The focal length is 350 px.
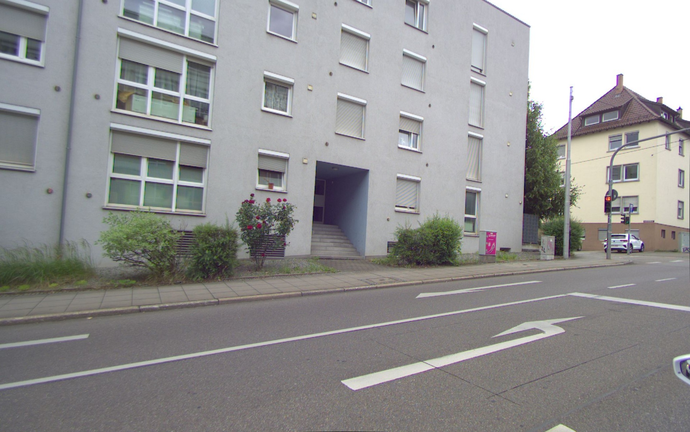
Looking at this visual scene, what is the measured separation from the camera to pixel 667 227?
33.1m

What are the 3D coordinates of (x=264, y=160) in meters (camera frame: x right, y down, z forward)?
(-3.03, -2.05, 12.85)

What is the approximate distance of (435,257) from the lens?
44.1ft

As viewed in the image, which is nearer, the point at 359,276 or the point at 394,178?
the point at 359,276

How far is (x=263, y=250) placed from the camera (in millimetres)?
11098

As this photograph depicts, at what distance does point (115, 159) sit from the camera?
10643 mm

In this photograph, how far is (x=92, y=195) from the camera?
10129mm

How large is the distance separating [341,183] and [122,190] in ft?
29.5

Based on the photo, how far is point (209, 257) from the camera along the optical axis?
9.30 meters

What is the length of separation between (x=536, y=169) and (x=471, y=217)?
18.5 feet

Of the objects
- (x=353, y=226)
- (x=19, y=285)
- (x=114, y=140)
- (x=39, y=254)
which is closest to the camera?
(x=19, y=285)

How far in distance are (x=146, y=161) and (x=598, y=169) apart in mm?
39068

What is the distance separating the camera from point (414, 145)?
16.6m

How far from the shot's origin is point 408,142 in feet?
53.9

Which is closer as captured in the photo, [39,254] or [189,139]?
[39,254]

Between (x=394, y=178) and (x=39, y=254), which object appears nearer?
(x=39, y=254)

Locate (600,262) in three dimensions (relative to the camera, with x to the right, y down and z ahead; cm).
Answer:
(1110, 187, 1554)

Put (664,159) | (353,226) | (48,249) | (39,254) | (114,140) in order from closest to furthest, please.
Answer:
(39,254), (48,249), (114,140), (353,226), (664,159)

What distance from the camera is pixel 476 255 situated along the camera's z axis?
14707 mm

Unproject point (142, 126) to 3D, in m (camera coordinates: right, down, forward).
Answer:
(-6.24, -2.69, 10.74)

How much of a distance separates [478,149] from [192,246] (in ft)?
49.9

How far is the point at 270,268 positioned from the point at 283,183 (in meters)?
3.72

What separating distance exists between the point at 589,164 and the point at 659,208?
685 centimetres
